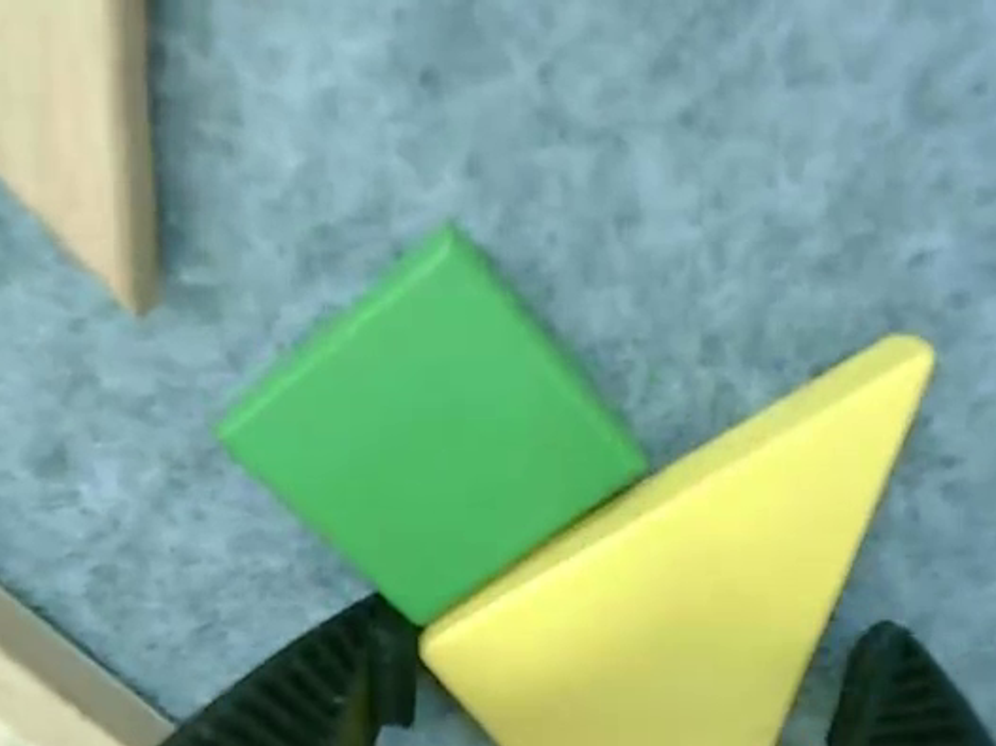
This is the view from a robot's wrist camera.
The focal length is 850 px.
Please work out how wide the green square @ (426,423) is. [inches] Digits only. 1.3
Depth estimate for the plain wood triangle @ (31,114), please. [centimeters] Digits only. 8.0
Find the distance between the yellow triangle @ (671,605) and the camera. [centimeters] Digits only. 10.0
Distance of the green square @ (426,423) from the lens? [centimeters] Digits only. 9.2
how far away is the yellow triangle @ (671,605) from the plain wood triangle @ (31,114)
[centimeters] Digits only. 8.4
